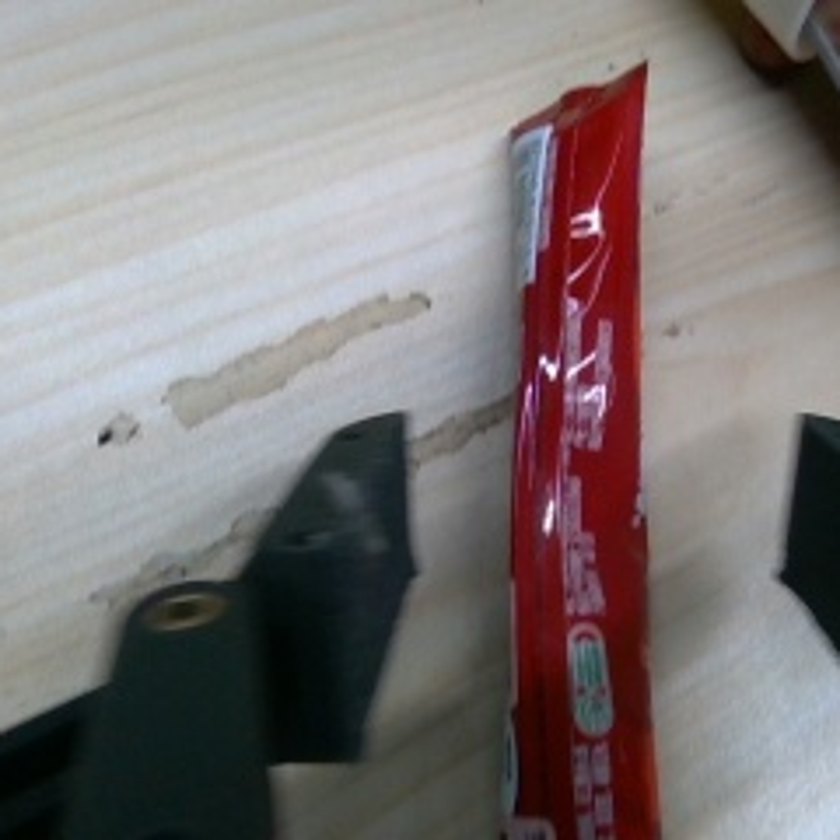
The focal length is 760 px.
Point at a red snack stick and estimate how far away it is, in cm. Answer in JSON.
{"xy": [579, 743], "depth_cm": 9.5}
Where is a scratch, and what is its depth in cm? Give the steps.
Position in the image: (204, 393)
Edge pixels: (174, 409), (426, 296)
Span in pixels = sqrt((426 - 174)**2 + (409 - 296)**2) = 276 px
True span ~ 4.4 cm
Depth = focal length * true span / span in pixels = 760 * 4.4 / 276 = 12.1 cm
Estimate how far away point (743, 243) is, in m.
0.140
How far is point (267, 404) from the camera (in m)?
0.121
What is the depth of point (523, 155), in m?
0.133
